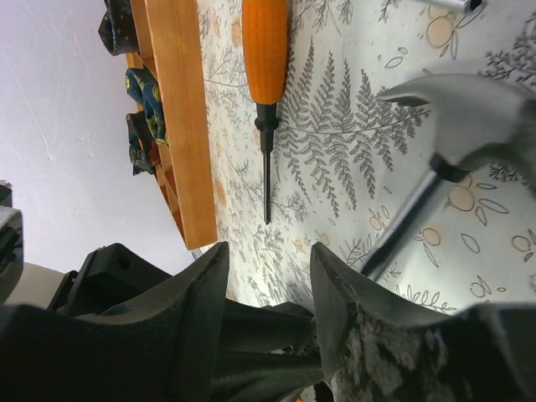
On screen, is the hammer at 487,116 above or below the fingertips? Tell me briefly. In the camera image, the hammer at 487,116 is above the fingertips.
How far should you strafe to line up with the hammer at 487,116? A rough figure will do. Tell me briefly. Roughly 6 centimeters to the right for the hammer at 487,116.
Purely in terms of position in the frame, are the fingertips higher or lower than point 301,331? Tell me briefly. In the frame, the fingertips appear higher than point 301,331.
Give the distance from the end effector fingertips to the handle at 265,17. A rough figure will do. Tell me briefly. Approximately 12 centimeters.
